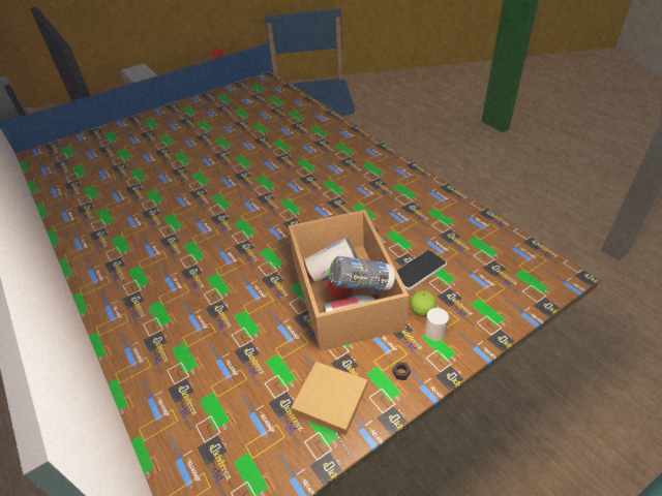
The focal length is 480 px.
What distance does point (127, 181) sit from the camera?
1.580m

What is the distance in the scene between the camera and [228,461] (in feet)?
2.938

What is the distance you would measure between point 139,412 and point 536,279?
0.952 meters

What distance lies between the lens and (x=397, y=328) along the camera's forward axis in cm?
107.7

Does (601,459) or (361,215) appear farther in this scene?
(601,459)

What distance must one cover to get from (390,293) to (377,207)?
14.68 inches

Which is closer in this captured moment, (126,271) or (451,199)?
(126,271)

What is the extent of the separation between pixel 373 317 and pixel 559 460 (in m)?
1.113

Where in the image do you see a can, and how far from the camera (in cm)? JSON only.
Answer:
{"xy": [326, 256], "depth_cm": 115.2}

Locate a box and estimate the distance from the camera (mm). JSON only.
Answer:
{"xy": [330, 397], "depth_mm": 952}

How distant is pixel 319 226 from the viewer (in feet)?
3.965

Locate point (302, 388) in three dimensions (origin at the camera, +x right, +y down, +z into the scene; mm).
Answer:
(-57, 283, 970)

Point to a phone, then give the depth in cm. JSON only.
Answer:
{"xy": [420, 269], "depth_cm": 121.5}

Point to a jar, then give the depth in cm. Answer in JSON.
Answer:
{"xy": [361, 274], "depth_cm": 100.8}

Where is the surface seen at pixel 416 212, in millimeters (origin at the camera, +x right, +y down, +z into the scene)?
(247, -103, 1390)

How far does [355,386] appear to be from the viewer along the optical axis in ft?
3.169

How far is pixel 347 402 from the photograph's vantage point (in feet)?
3.092

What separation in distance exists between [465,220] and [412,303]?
38.1 cm

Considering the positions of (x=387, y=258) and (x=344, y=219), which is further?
(x=344, y=219)

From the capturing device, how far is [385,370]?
1018mm

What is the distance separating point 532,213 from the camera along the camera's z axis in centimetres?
261.8
